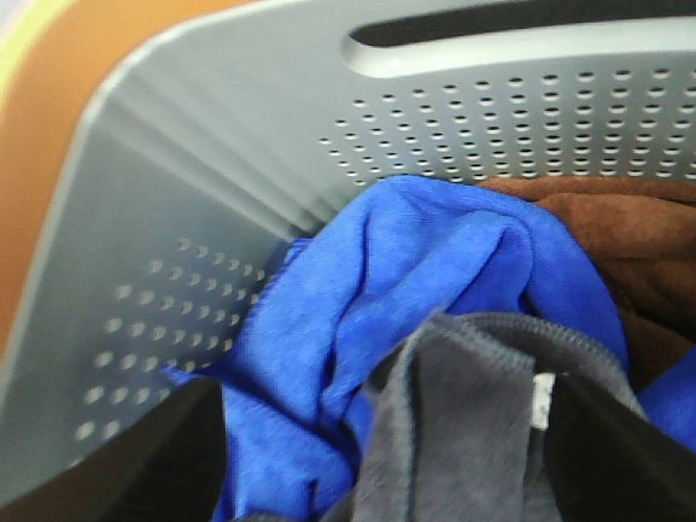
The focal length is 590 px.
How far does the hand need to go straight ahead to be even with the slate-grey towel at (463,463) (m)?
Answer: 0.019 m or so.
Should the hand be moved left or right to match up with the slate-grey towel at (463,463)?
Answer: Right.
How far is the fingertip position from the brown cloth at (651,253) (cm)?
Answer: That's about 15.3 cm.
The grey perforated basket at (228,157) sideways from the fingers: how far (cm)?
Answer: Approximately 5.3 cm left.
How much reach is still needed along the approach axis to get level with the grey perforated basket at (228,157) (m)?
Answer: The grey perforated basket at (228,157): 0.109 m.
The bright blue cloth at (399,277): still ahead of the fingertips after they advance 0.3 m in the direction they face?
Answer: nope
